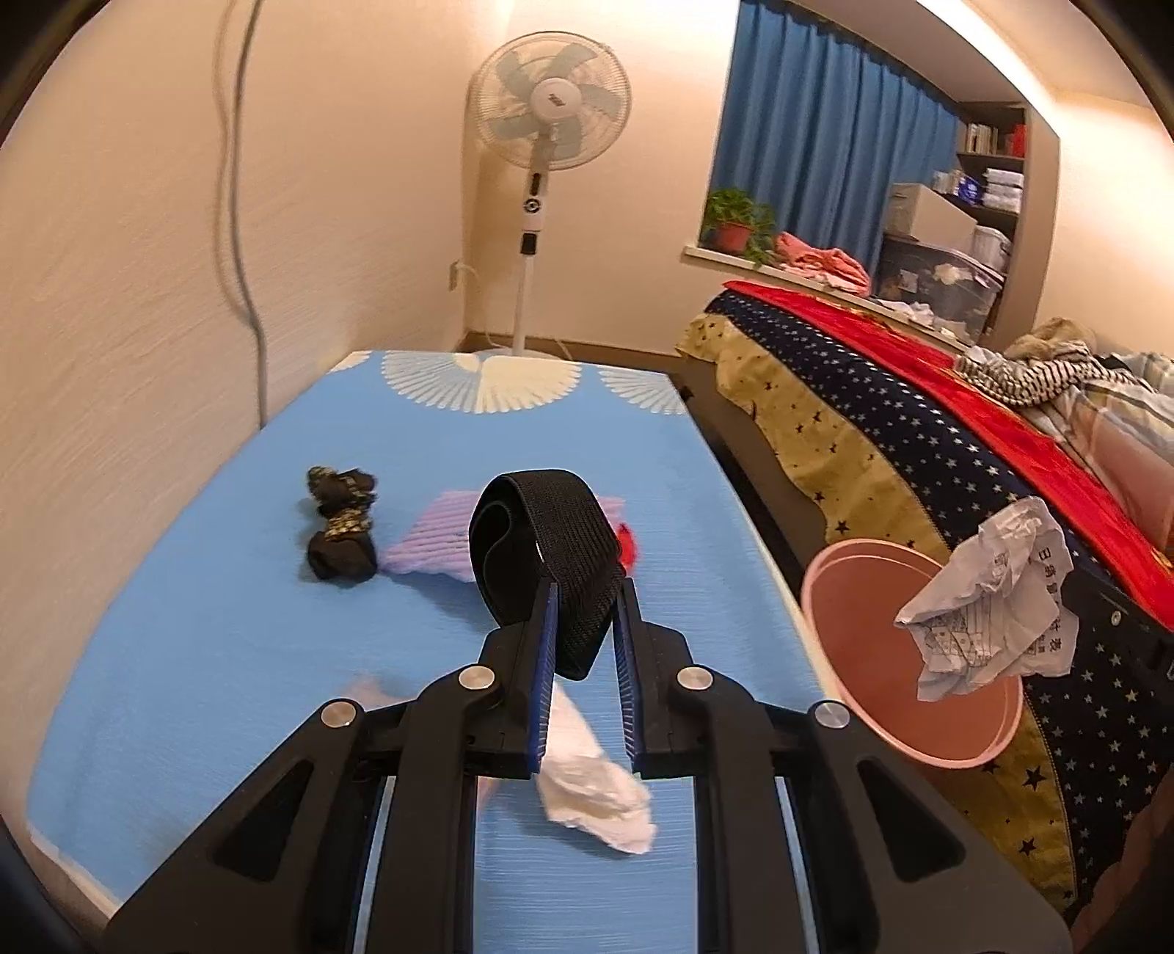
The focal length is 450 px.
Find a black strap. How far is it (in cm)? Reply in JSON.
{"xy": [536, 521], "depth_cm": 12.1}
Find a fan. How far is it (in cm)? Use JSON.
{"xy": [552, 97], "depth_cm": 83.3}
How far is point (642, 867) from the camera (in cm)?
14.0
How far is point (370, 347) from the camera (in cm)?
65.5
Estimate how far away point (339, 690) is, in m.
0.188
